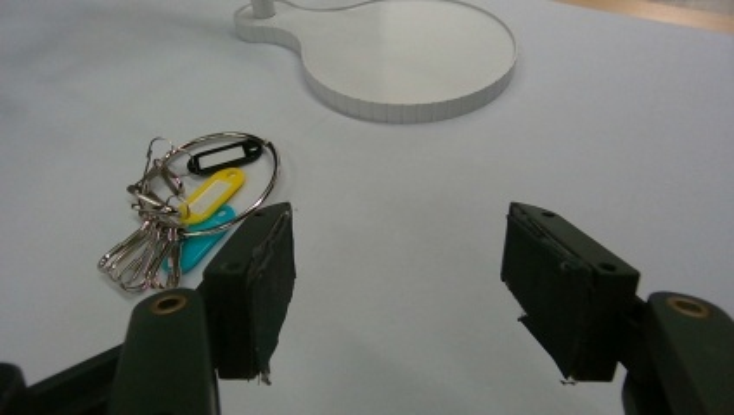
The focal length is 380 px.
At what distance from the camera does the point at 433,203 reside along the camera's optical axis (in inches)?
8.42

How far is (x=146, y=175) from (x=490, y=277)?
21.1cm

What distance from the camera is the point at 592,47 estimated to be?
0.30m

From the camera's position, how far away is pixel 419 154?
0.782ft

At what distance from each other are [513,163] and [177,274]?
198 millimetres

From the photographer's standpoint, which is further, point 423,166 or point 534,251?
point 423,166

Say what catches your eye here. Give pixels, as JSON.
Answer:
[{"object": "key ring", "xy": [196, 208]}]

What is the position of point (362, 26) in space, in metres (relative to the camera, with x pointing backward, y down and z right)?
(-0.322, -0.155, -0.003)

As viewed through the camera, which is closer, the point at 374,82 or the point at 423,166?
the point at 423,166

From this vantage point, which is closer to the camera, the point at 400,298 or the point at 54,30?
the point at 400,298

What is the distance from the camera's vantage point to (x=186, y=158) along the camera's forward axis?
249 mm

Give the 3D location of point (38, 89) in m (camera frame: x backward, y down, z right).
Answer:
(-0.315, -0.100, -0.276)

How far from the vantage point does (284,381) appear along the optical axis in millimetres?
160

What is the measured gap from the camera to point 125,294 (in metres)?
0.19

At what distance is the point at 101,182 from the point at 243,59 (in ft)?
0.50

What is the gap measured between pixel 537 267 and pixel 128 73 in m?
0.36

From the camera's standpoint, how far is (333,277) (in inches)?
7.44

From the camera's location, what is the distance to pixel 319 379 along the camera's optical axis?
6.28 inches
